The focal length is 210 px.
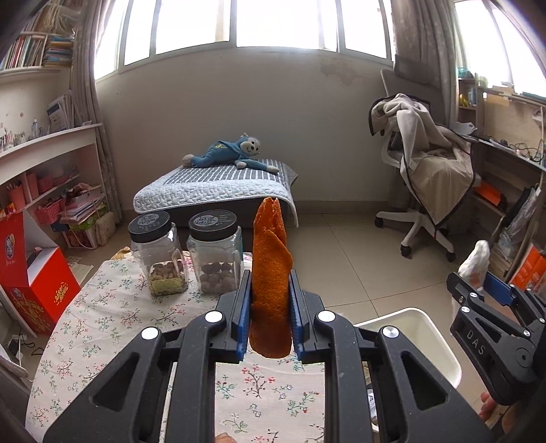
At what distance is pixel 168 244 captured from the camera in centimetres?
36.6

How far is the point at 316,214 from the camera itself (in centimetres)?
135.0

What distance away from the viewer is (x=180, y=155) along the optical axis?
1132mm

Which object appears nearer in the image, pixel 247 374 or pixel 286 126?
pixel 247 374

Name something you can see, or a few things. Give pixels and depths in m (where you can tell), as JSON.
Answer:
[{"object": "orange peel", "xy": [270, 283], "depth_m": 0.098}, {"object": "blanket", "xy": [427, 170], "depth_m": 0.674}, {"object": "red box", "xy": [31, 273]}, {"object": "bin", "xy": [433, 341]}, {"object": "floral table", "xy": [113, 317], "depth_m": 0.329}, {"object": "blue plush monkey", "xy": [225, 153], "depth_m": 0.893}]

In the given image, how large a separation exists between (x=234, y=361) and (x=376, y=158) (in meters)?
1.436

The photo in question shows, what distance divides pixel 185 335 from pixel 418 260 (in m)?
1.156

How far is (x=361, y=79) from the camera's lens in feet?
3.147

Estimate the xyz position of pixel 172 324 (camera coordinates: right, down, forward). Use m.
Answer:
(-0.184, 0.191, 0.342)

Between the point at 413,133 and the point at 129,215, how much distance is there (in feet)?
5.692

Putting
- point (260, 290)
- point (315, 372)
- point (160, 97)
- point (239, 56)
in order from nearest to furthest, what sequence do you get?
point (260, 290) < point (315, 372) < point (239, 56) < point (160, 97)

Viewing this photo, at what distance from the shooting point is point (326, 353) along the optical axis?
0.063 m

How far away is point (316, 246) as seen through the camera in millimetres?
1031

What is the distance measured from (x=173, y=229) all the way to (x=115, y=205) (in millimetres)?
1142

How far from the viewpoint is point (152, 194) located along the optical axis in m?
0.665

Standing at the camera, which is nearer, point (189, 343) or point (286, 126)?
point (189, 343)

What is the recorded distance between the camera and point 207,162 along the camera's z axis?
0.885 meters

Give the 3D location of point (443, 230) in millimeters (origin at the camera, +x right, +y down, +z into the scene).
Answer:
(1183, 35, 1066)
